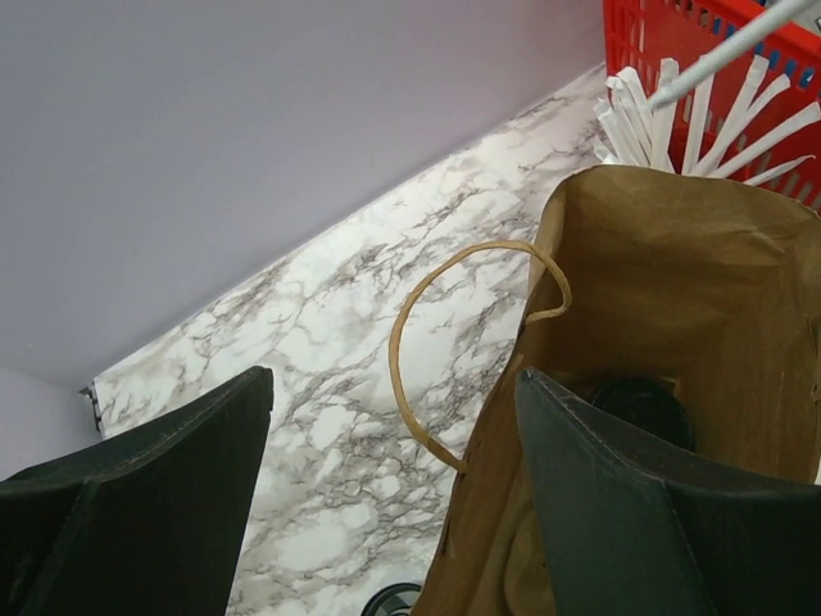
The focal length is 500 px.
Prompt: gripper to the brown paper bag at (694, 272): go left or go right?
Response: Pretty sure it's right.

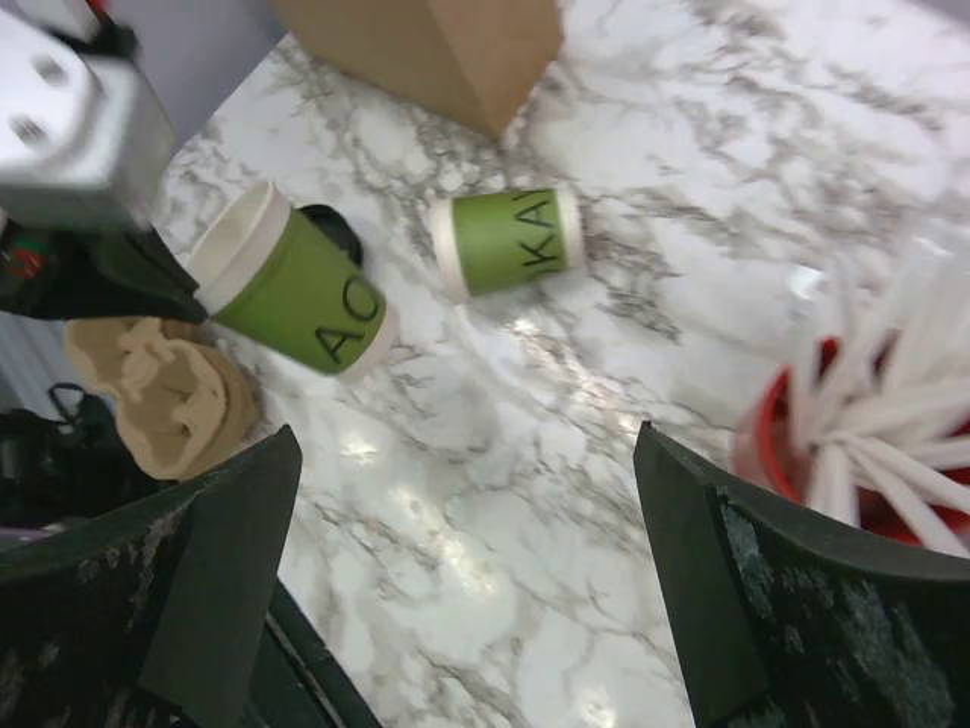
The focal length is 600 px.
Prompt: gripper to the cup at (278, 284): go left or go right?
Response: Pretty sure it's left.

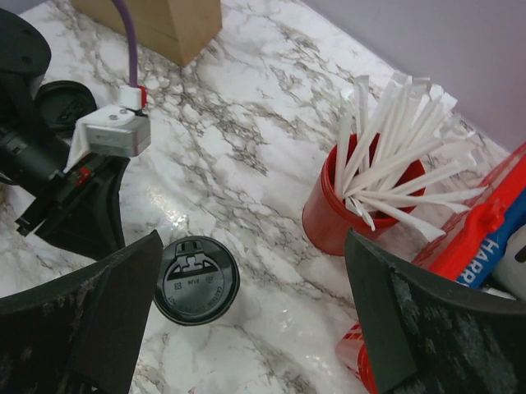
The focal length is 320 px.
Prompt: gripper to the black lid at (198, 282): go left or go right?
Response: Pretty sure it's left.

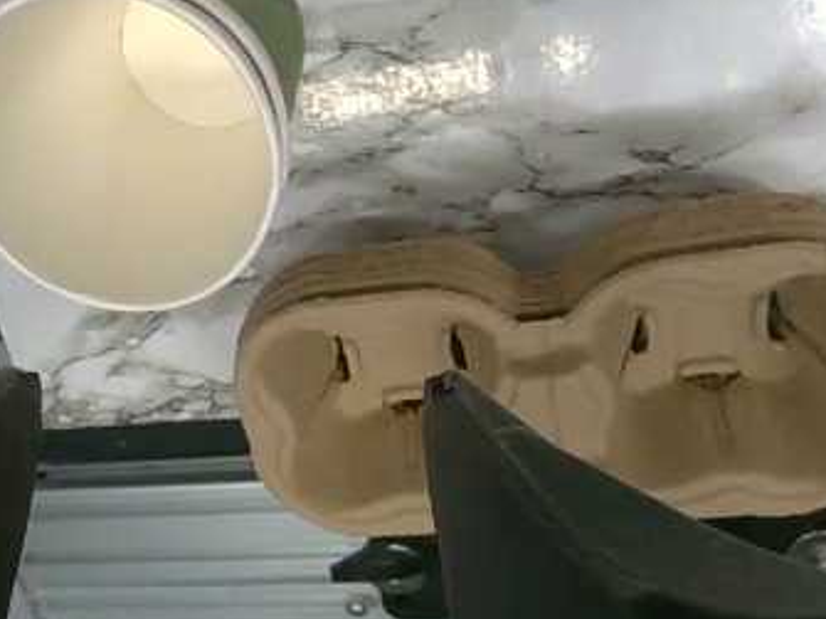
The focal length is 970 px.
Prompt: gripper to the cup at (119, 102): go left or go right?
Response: Pretty sure it's left.

